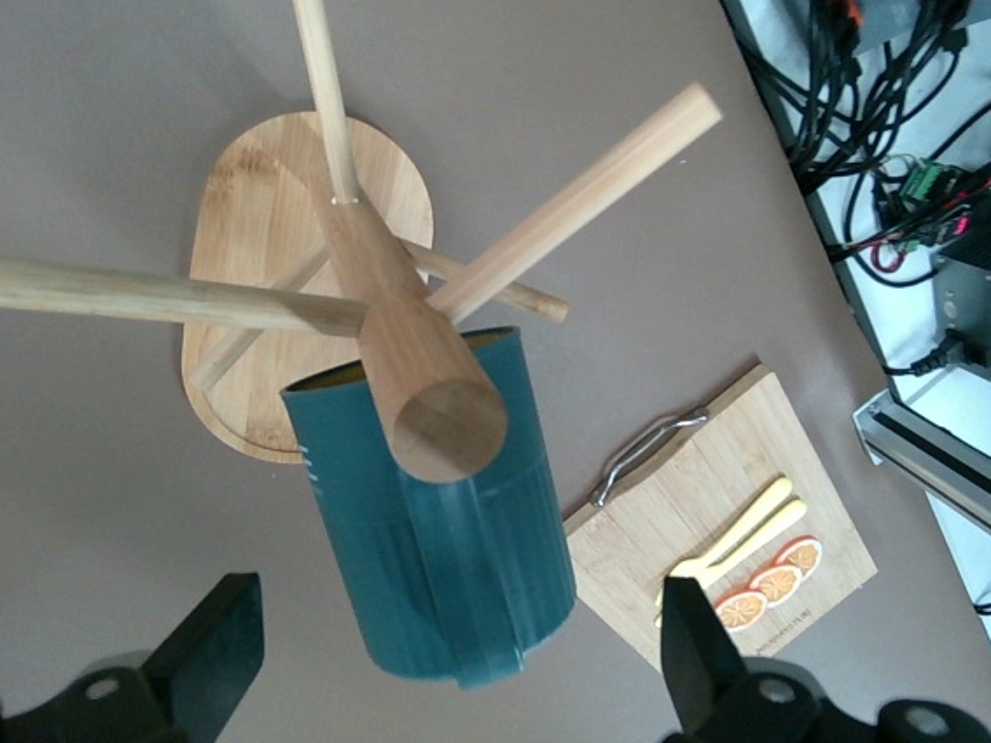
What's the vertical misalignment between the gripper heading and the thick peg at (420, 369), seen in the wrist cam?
up 6.3 centimetres
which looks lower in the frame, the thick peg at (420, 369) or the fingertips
the fingertips
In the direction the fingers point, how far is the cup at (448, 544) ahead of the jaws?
around 1.1 centimetres
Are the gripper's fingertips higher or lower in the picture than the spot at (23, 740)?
higher
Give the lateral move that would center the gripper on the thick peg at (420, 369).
left 0.6 centimetres
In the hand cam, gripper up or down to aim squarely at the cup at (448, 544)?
up
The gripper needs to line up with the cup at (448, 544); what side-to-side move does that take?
left 0.4 centimetres
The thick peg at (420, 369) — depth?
around 13.3 centimetres
